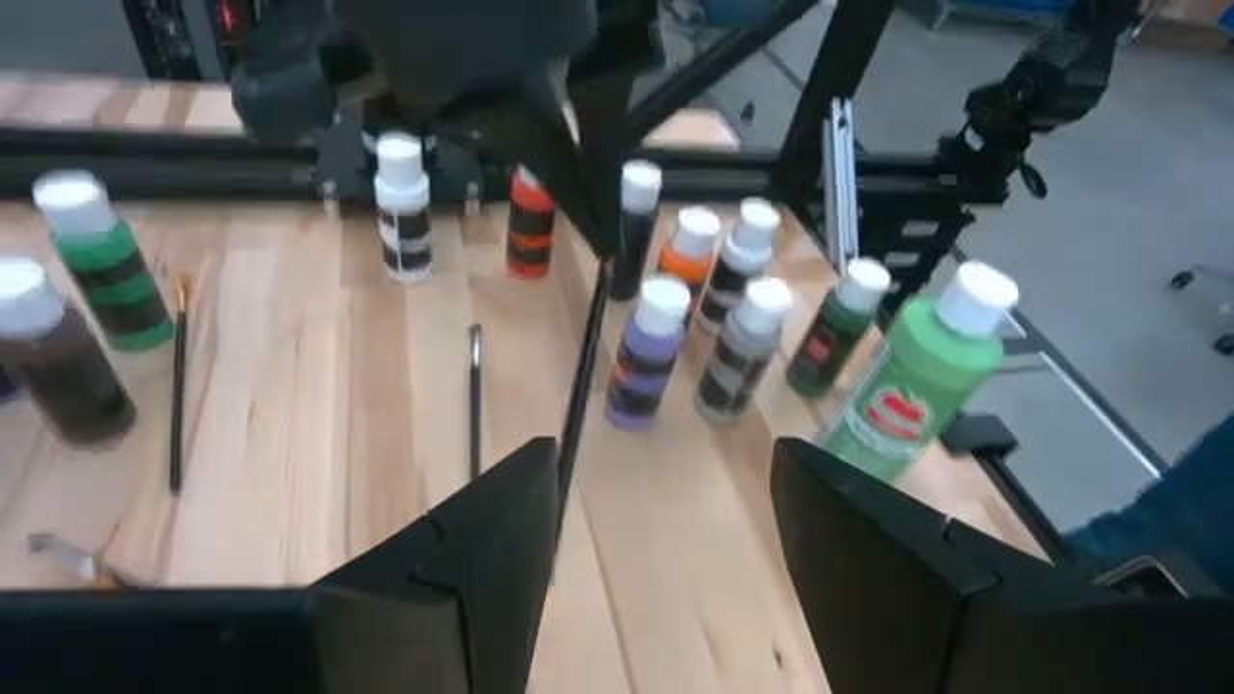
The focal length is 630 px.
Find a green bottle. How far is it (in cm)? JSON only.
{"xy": [939, 353], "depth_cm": 28.1}
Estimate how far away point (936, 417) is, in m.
0.302
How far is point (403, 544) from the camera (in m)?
0.066
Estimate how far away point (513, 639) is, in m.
0.074
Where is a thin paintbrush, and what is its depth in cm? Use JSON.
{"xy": [182, 288], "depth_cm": 40.5}
